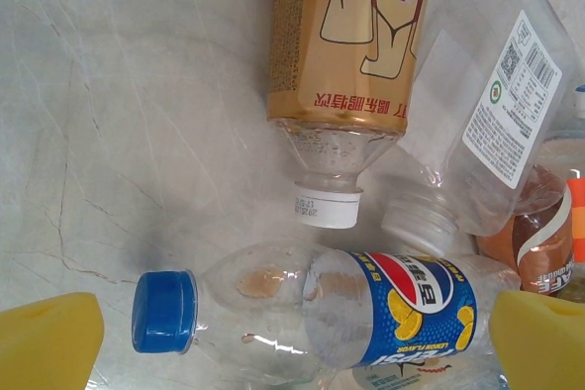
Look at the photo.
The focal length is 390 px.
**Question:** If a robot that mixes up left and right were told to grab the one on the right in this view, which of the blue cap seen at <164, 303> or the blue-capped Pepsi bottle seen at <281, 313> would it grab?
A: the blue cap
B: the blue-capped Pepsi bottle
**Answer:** A: the blue cap

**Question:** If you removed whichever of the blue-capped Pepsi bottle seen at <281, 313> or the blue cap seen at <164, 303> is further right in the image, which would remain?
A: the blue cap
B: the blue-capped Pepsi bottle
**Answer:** A: the blue cap

